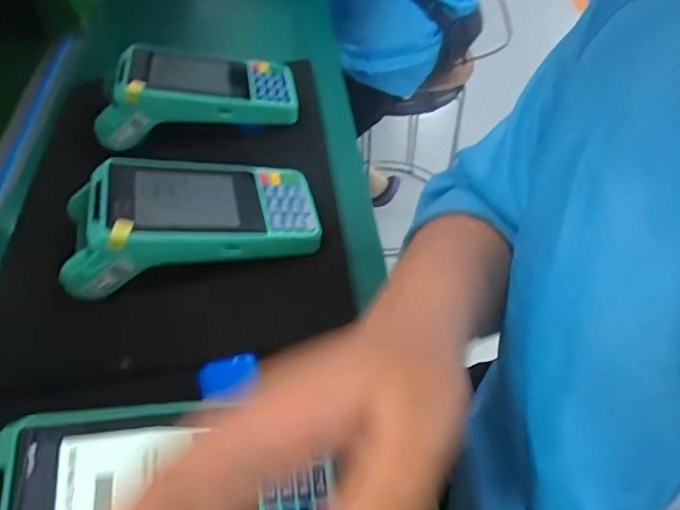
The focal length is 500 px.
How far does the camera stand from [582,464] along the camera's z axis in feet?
0.617

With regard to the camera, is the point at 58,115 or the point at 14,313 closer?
the point at 14,313

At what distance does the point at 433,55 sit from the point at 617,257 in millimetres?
878

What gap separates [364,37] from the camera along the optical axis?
3.067 feet

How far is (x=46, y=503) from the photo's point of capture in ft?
0.678

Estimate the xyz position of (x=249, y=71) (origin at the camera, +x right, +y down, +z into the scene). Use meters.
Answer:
(-0.087, -0.176, 0.475)

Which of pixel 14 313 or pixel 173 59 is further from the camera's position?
pixel 173 59

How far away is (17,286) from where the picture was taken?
358 mm

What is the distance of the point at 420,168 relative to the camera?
1.618 m

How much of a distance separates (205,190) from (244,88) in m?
0.191

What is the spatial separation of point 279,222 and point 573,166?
0.197 m

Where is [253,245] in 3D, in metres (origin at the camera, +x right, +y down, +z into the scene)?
(-0.059, -0.006, 0.339)

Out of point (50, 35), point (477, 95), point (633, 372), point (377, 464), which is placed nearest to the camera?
point (377, 464)

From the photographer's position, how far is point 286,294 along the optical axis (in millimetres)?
407

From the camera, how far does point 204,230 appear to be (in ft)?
1.053

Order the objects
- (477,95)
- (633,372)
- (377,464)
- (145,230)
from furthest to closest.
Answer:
(477,95) → (145,230) → (633,372) → (377,464)

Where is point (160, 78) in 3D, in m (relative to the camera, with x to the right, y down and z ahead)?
(-0.172, -0.170, 0.476)

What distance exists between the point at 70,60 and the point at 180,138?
17.0cm

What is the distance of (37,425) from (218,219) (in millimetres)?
160

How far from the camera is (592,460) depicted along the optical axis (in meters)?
0.184

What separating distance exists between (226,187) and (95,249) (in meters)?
0.099

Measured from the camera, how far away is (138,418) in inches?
9.16

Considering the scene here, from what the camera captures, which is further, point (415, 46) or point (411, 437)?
point (415, 46)
